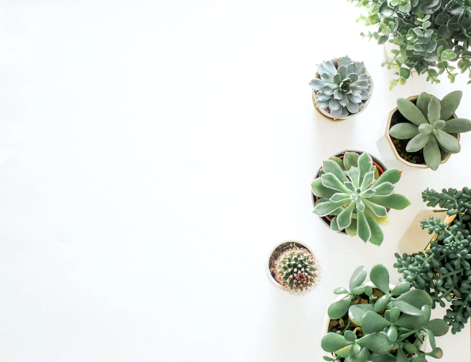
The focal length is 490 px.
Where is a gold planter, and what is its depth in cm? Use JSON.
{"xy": [396, 151], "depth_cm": 64.7}
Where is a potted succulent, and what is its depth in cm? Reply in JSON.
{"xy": [380, 321], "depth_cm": 54.4}
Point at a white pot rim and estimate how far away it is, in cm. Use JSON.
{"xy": [271, 252], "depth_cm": 67.5}
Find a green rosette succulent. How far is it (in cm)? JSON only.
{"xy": [356, 195], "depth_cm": 58.0}
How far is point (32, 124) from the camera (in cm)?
76.1
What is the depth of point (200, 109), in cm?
74.1
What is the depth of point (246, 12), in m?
0.74
